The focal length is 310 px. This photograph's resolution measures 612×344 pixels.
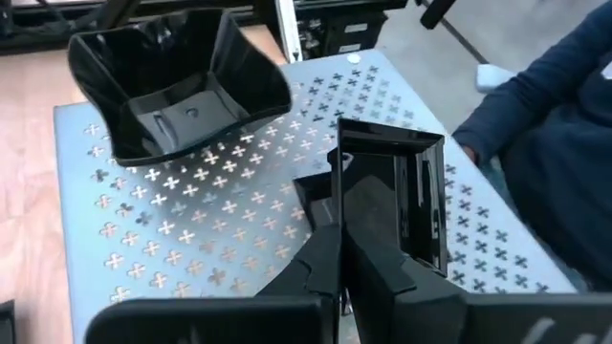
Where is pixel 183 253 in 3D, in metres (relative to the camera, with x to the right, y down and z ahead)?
(-0.058, 0.036, 0.141)

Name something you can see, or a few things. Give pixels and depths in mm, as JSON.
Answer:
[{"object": "square black plate", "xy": [397, 196], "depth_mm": 123}]

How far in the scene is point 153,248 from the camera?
140 millimetres

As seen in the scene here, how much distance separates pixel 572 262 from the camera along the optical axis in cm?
45.4

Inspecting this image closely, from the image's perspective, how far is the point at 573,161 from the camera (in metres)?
0.443

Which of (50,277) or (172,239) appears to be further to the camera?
(50,277)

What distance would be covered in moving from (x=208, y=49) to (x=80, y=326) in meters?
0.160

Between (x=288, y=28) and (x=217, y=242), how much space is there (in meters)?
0.350

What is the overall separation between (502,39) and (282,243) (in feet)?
7.045

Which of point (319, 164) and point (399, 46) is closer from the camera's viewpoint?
point (319, 164)

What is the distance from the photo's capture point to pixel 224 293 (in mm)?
138

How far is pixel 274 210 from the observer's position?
0.544ft

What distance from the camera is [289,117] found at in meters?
0.199

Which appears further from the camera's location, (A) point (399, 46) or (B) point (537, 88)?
(A) point (399, 46)

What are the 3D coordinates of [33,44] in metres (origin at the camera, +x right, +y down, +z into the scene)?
(-0.362, -0.173, 0.403)

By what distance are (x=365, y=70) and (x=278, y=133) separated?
0.091 m

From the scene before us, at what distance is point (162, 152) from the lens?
0.166m

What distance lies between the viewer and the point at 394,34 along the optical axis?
1.695 metres
